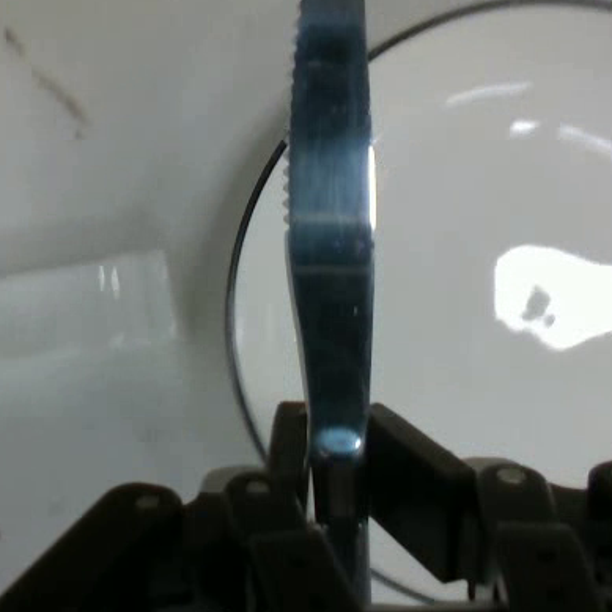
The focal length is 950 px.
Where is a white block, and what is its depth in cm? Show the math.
Pixel: (66, 310)
Opposite edges: (58, 267), (72, 354)
Size in the image = sqrt((72 - 58)^2 + (354 - 267)^2) = 88 px
Real size ≈ 2.8 cm
Depth = focal length * real size / size in the image = 950 * 2.8 / 88 = 30.2 cm
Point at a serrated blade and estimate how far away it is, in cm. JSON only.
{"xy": [329, 200], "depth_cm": 14.0}
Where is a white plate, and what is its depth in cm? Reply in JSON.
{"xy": [530, 294], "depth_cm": 30.9}
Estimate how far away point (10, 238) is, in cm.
32.2
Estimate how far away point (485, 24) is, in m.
0.30
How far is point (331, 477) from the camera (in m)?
0.17
